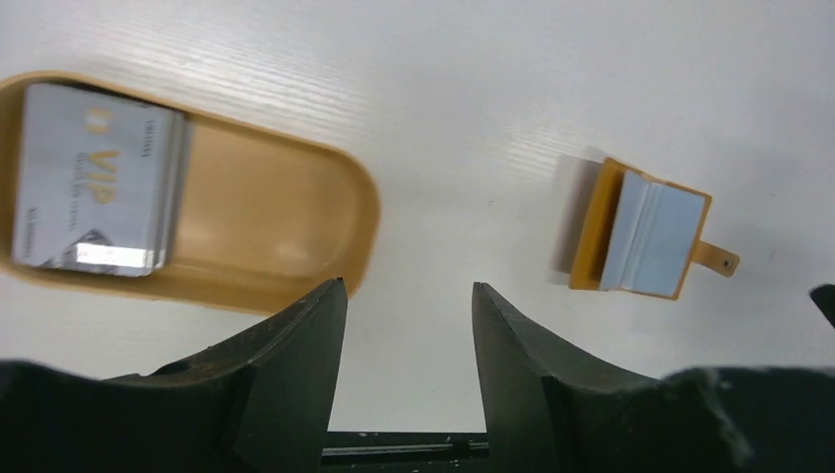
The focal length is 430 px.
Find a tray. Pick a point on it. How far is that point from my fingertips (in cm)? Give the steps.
Where the fingertips would meet: at (409, 289), depth ≈ 14.9 cm
Tray: at (277, 222), depth ≈ 27.2 cm
Forward = object depth − fingertip depth = 27.2 − 14.9 = 12.3 cm
Right of the fingertips ≈ -8.8 cm
Down from the fingertips ≈ -2.9 cm
Straight-line distance = √(forward² + right² + down²) = √(12.3² + (-8.8)² + (-2.9)²) = 15.4 cm
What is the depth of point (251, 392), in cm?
6.9
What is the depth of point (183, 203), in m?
0.251
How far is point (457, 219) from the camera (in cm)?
31.4
